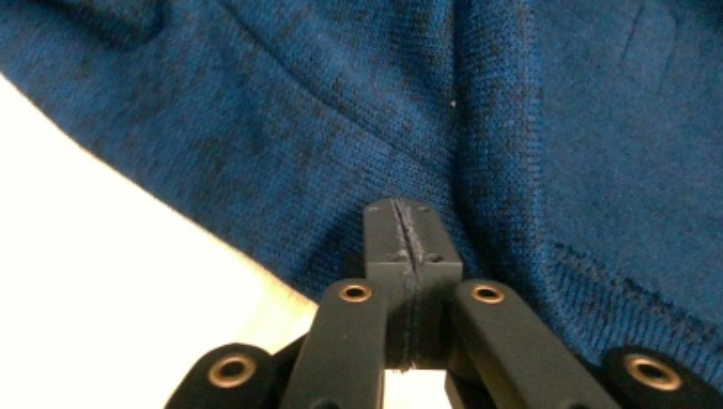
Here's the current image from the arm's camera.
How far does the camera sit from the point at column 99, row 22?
0.093 meters
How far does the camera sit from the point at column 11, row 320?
0.104 meters
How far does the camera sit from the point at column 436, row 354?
0.080 meters
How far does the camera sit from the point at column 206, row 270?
0.107 meters
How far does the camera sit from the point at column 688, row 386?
0.053 meters
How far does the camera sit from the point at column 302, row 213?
0.097 meters
